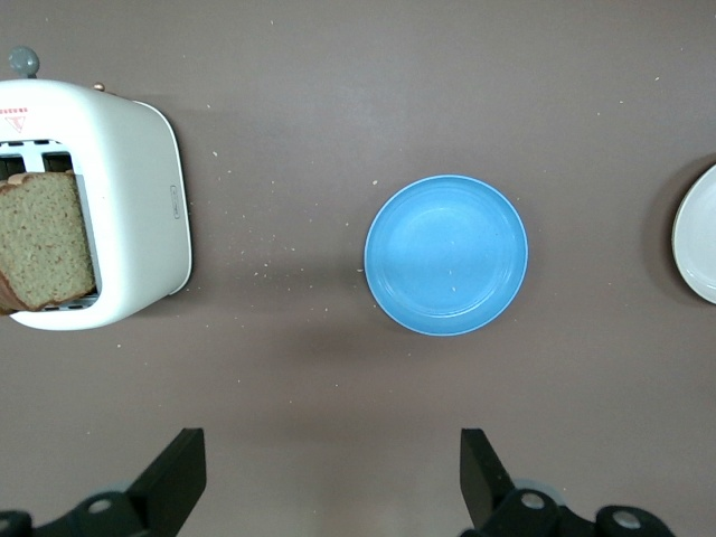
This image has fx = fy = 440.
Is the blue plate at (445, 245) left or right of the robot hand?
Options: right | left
right
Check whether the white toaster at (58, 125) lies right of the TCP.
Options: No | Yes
No
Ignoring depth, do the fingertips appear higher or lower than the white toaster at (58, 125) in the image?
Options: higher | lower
lower
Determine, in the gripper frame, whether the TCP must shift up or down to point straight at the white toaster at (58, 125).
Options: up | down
up
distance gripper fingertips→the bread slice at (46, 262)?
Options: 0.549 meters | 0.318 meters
0.318 meters
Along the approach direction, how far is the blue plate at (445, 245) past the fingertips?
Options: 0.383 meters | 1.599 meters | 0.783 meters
0.383 meters
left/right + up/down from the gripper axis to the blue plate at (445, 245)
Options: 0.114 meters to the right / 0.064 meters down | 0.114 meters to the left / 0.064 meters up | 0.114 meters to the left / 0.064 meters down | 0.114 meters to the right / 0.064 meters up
0.114 meters to the right / 0.064 meters up
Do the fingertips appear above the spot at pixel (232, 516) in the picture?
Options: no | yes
yes
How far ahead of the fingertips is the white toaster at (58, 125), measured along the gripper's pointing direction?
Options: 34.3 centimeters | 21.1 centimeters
21.1 centimeters
